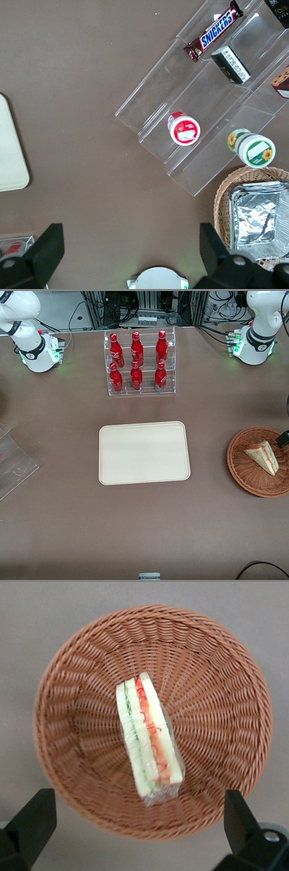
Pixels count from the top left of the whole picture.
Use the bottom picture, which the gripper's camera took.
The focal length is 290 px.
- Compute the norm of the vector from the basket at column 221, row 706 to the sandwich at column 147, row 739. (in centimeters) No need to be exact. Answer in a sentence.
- The estimated distance from the sandwich at column 147, row 739 to the basket at column 221, row 706 is 13 cm.
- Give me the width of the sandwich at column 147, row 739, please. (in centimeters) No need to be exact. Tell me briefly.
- The sandwich at column 147, row 739 measures 5 cm across.
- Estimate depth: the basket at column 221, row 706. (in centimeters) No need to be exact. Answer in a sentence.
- Along the camera's viewing axis, the basket at column 221, row 706 is 39 cm out.
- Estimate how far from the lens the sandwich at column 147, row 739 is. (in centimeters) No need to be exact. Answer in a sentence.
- The camera's distance to the sandwich at column 147, row 739 comes out to 30 cm.
